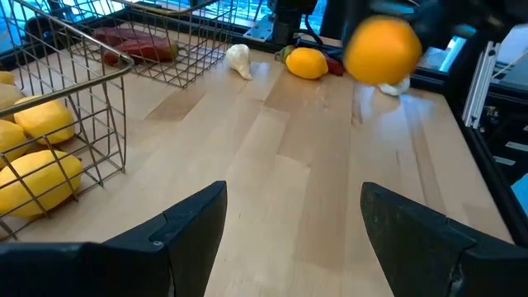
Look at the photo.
the yellow lemon width (m)	0.079
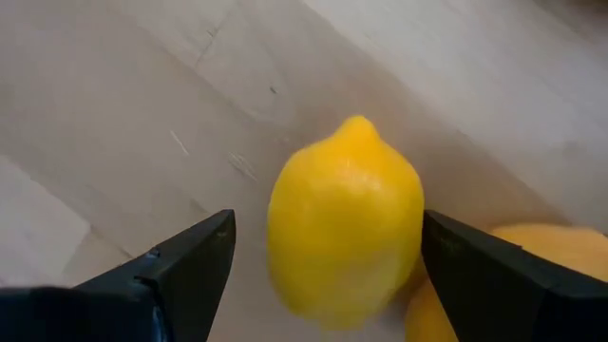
the glossy yellow oval lemon width (m)	0.061
